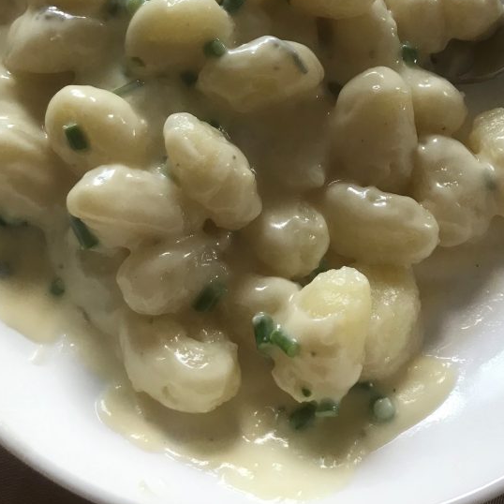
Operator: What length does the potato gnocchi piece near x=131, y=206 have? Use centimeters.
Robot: 3.2 cm
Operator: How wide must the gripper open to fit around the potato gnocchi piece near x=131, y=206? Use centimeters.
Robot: 1.9 cm
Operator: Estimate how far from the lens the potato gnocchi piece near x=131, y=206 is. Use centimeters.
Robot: 30.1 cm
